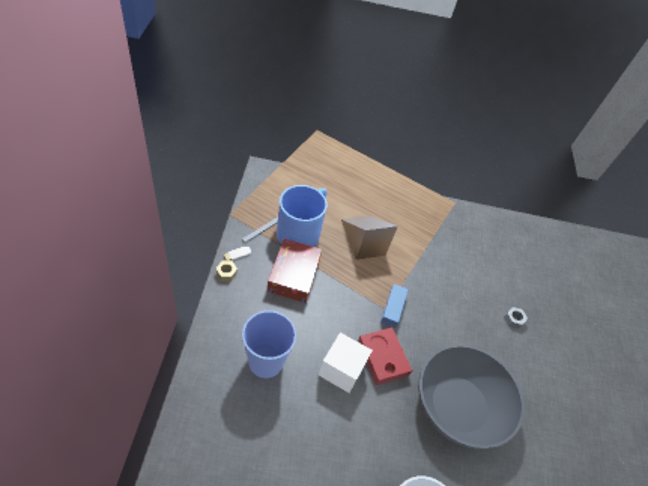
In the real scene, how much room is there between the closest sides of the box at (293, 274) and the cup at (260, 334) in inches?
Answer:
~3.7 in
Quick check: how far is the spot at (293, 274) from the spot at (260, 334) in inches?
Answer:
~5.3 in
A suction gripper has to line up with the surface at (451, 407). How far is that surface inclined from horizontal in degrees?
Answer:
~0°
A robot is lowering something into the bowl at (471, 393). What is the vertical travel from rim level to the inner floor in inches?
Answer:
~1.9 in
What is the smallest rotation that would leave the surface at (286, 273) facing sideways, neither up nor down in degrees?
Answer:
~90°
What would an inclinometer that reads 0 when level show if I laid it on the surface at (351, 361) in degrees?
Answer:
~0°
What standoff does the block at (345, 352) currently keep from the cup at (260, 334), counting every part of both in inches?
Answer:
~2.1 in
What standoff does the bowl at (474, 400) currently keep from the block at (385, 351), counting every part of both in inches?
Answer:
~0.6 in
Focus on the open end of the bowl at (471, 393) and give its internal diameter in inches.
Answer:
~6.1 in
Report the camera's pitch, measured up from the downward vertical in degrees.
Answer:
~38°
